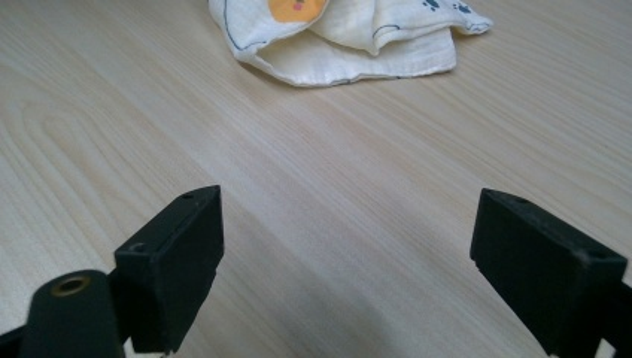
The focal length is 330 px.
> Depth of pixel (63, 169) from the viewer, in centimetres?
About 15 centimetres from the camera.
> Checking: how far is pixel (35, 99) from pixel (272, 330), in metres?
They're about 0.17 metres apart.
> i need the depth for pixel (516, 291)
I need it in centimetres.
It's roughly 8 centimetres from the lens.
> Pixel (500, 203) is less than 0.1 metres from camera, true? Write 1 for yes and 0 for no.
1
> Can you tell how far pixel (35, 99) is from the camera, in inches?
That's 6 inches.
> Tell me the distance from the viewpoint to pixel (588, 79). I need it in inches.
Estimated at 10 inches.
